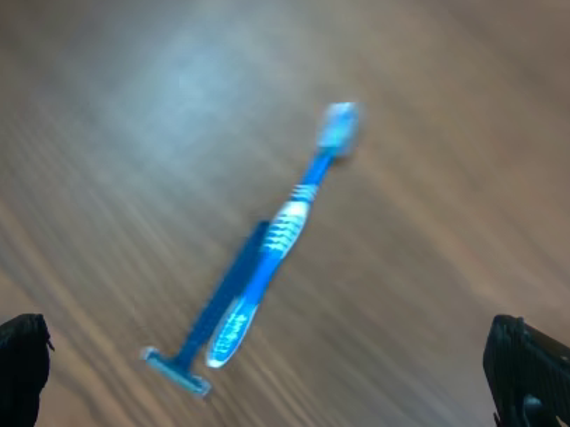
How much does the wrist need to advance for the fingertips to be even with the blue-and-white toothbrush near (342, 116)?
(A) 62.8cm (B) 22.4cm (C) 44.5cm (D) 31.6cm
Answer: B
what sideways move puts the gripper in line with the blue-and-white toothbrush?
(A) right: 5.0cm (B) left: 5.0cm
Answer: A
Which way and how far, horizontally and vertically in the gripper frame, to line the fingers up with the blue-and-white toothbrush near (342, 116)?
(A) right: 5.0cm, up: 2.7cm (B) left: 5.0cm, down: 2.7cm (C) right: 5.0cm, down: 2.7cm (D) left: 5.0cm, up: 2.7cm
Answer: C
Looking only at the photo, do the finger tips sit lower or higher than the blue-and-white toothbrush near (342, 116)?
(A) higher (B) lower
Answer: B
